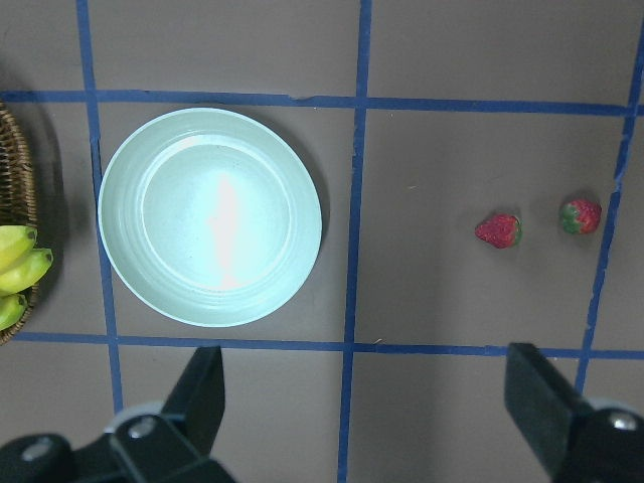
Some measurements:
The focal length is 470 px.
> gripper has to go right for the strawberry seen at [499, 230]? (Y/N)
Y
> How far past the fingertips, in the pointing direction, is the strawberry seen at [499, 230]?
Approx. 10in.
